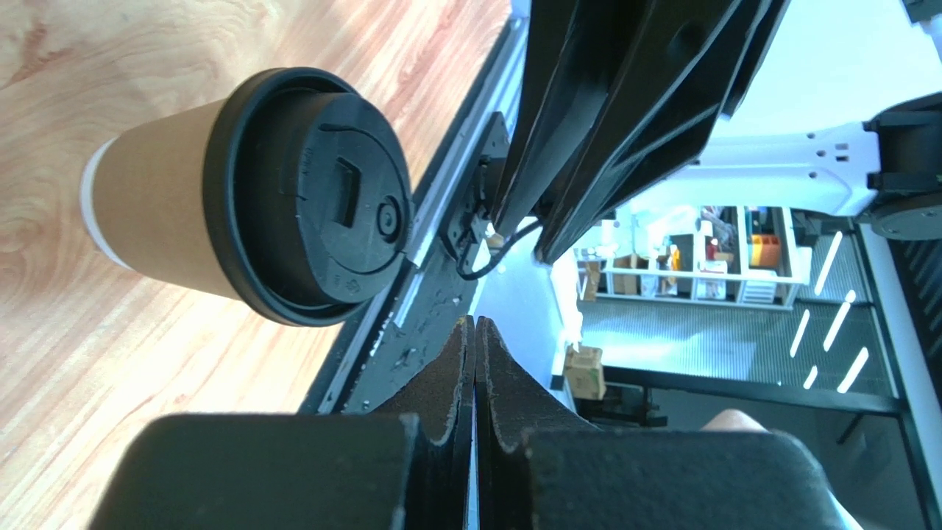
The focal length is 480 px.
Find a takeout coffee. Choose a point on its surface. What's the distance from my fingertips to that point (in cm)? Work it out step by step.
Where the fingertips would meet: at (475, 330), depth ~ 14.9 cm
Takeout coffee: at (243, 204), depth ~ 13.8 cm
Forward = object depth - fingertip depth = 13.8 - 14.9 = -1.1 cm
Right of the fingertips ~ -6.7 cm
Down from the fingertips ~ -3.8 cm
Total distance = sqrt(forward**2 + right**2 + down**2) = sqrt((-1.1)**2 + (-6.7)**2 + (-3.8)**2) = 7.8 cm
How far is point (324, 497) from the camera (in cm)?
3.0
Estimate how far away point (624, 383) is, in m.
4.011
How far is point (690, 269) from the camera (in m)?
4.025
